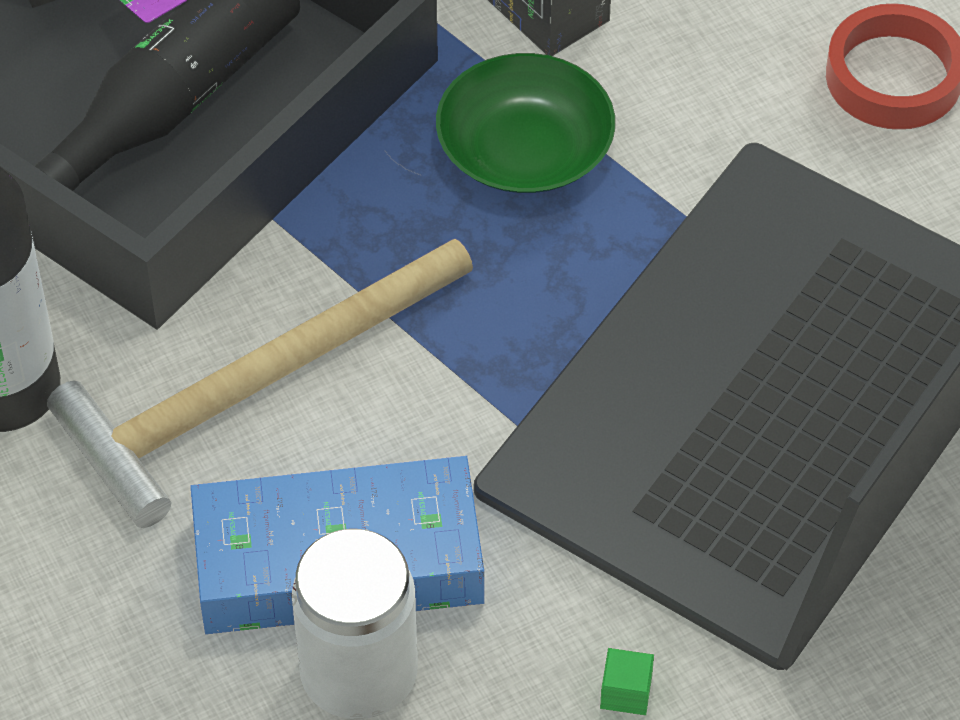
### how much behind the jar at (355, 624) is the bowl at (525, 122)
Options: 0.4 m | 0.6 m | 0.2 m
0.4 m

### Can you tell how far the block at (627, 681) is from the camera?
Options: 0.6 m | 3.0 m | 1.8 m | 1.1 m
1.8 m

### Less than 3.6 m between the lens and the box at (311, 506)?
Options: Yes | No
Yes

### Estimate the camera's range to pixel (926, 353).
Options: 4.3 m | 2.0 m
2.0 m

### Give the depth of pixel (745, 570) relative to the camera.
Options: 0.7 m | 1.1 m | 1.9 m
1.9 m

### Does the gap between the lens and pixel (83, 3) exceed 4 m?
Options: Yes | No
No

